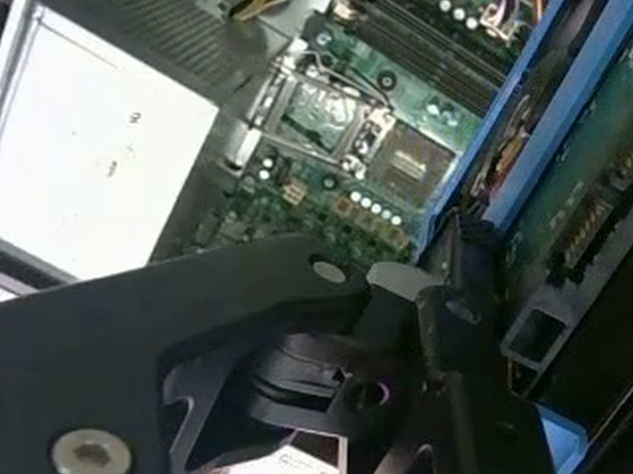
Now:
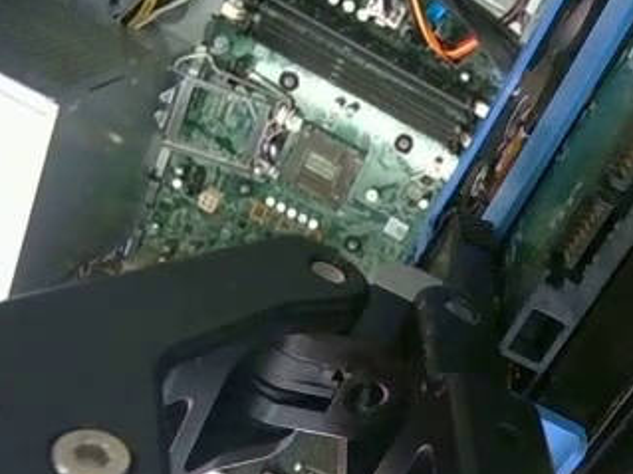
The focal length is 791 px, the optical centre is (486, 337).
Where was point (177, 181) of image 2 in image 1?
[265, 172]
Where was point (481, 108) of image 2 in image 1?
hidden
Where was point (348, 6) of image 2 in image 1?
[458, 14]
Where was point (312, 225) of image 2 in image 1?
[395, 221]
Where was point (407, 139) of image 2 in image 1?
hidden
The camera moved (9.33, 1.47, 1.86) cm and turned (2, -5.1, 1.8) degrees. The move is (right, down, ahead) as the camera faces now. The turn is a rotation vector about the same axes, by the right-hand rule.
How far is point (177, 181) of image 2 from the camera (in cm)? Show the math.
In image 1: (265, 172)
Lens distortion: small
Corrected for the turn = (265, 172) rotated by (-2, 5.1, -1.8) degrees = (336, 209)
Disparity in x = 336 - 177 = 159 px
Pixels from centre = 336 - 486 = -150 px
Depth = (focal length · move right - pixels from centre · move ahead) / disparity = (791 · 9.33 - (-150) · 1.86) / 159 = (7380.03 - (-279)) / 159 = 7659.03 / 159 = 48.2 cm
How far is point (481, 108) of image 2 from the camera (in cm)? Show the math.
In image 1: hidden, so can't triangulate
Estimated depth ≈ 43.8 cm
